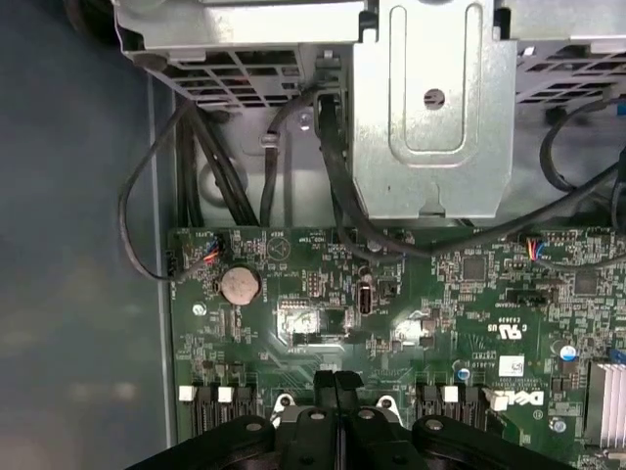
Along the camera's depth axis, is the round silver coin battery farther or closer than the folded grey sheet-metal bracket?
farther
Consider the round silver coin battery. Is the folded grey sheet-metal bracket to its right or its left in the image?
right
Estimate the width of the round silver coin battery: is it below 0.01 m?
no
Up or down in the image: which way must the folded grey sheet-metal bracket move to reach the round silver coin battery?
down
